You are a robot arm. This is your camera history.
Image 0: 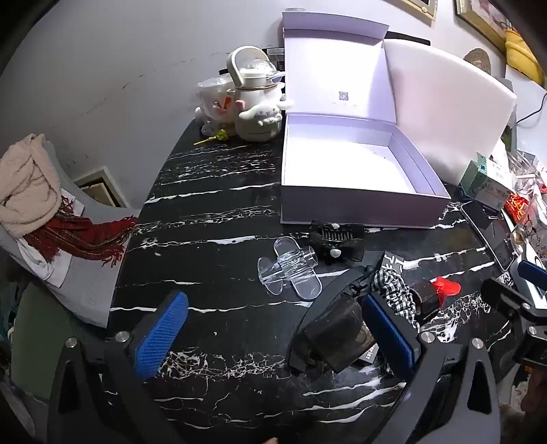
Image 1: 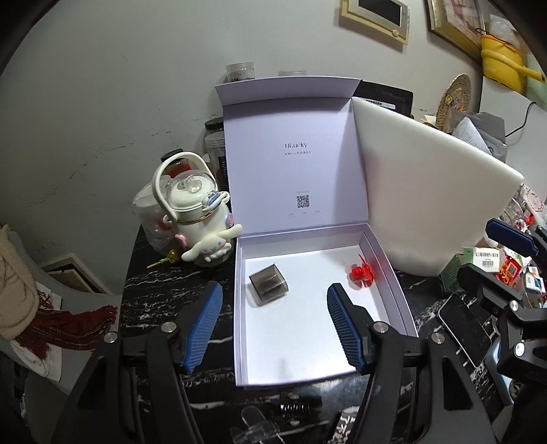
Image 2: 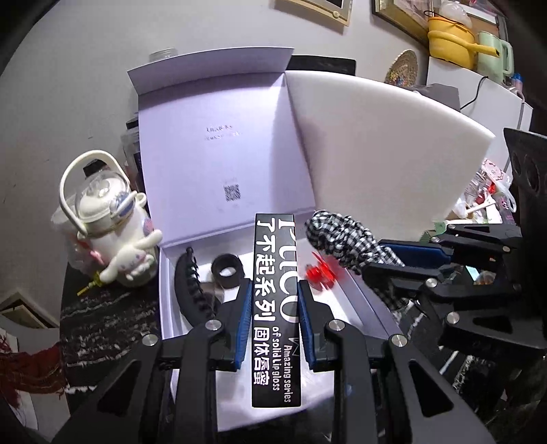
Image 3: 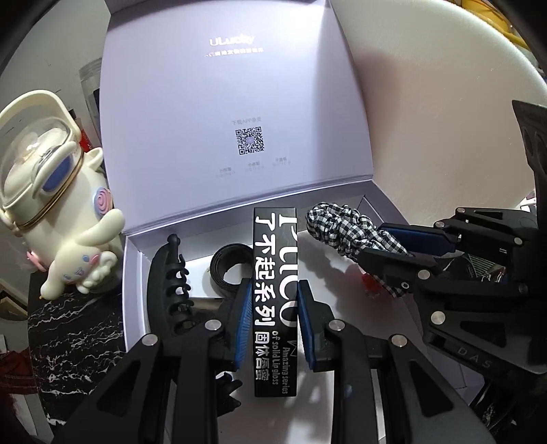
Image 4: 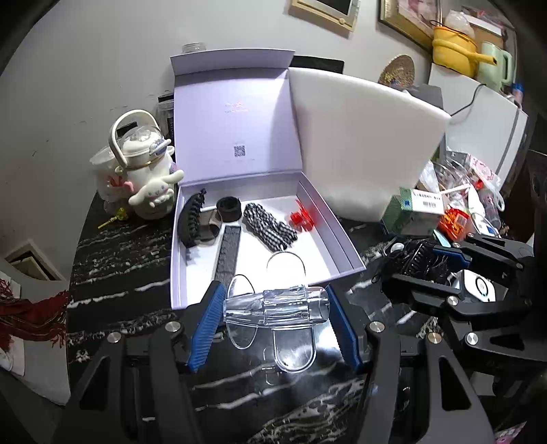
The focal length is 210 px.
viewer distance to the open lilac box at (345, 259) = 10.7 in
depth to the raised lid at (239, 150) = 13.4 in
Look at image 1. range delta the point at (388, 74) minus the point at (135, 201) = 4.1 in
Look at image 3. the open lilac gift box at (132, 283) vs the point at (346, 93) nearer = the open lilac gift box at (132, 283)
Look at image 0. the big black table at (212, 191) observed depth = 12.1 in
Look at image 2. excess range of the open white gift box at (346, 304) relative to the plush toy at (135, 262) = 1.7 in
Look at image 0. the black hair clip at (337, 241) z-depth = 8.2 in
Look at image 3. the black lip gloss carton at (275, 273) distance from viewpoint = 4.4 in
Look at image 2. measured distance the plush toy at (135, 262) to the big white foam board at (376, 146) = 12.1 in
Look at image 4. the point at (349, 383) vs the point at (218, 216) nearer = the point at (349, 383)
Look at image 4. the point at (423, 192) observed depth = 11.9 in
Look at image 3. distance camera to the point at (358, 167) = 6.7 in
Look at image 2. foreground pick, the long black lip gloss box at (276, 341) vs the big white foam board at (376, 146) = the long black lip gloss box
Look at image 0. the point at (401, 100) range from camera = 11.6 in
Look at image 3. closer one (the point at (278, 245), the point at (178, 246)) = the point at (278, 245)
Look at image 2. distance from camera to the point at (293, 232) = 5.1 in
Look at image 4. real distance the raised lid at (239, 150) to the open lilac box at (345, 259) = 9.7 in
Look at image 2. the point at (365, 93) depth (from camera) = 6.5 in
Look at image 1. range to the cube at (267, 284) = 11.5 in
